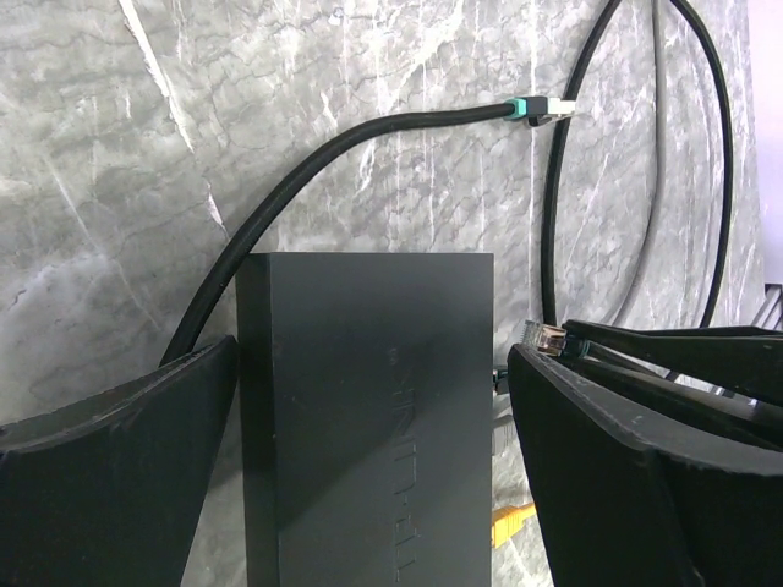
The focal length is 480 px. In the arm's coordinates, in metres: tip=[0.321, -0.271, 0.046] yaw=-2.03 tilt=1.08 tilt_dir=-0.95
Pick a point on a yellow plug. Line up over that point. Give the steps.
Yellow plug: pixel (509, 519)
Spot straight below the gripper: (360, 351)
Error right in the picture ≈ 0.100 m
Error up in the picture ≈ -0.088 m
Picture right, in the arm's axes = (cos(yaw), sin(yaw)) = (cos(-2.03), sin(-2.03)) = (-0.443, -0.896)
Picture up, in the arm's axes = (-sin(yaw), cos(yaw)) = (0.896, -0.443)
Move = error right * picture right + error up * picture up = 0.100 * (-0.443, -0.896) + (-0.088) * (0.896, -0.443) = (-0.123, -0.051) m
Target = tip + move = (0.321, -0.271) + (-0.123, -0.051) = (0.198, -0.322) m
Distance to move = sqrt((-0.123)^2 + (-0.051)^2) = 0.133 m
Lined up already (within 0.02 m)? 0.133 >= 0.02, so no
